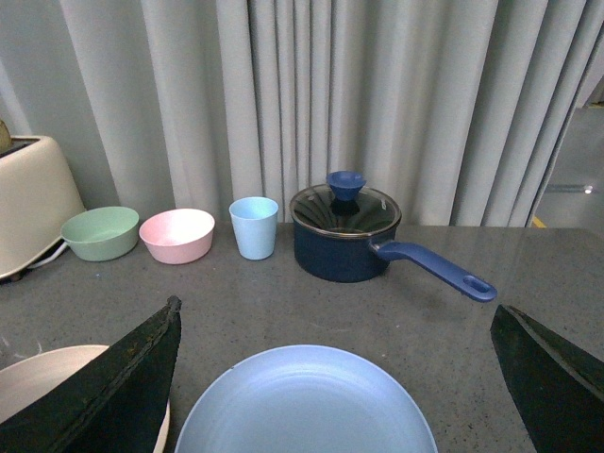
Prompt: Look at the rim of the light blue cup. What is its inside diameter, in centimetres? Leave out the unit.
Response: 8.1

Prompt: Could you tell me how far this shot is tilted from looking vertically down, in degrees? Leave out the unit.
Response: 60

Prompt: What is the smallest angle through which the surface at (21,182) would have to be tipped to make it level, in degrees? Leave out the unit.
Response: 85

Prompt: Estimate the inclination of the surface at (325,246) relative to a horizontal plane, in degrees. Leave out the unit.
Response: 85

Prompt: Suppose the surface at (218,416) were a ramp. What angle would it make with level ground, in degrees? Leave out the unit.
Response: 34

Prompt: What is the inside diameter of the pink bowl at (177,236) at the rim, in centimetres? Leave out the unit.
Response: 11.0

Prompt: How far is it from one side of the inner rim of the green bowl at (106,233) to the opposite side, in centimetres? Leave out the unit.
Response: 10.8

